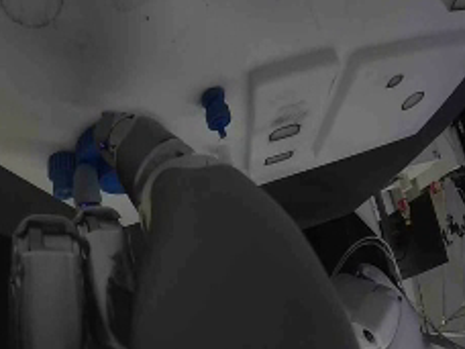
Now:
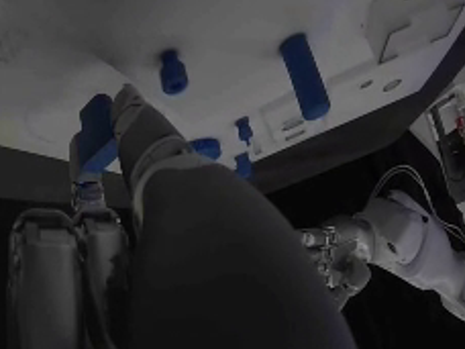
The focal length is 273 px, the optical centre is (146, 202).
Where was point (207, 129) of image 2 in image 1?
[144, 98]
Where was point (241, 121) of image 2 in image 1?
[207, 96]
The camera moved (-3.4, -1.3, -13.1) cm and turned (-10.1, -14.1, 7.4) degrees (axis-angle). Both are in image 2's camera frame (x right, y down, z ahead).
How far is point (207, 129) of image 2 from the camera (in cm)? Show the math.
Match in image 1: (144, 98)
Lens distortion: too large to triangulate
Depth by eye ≈ 25.7 cm
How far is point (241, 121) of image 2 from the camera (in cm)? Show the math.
Match in image 1: (207, 96)
Lens distortion: too large to triangulate
Depth by eye ≈ 25.1 cm
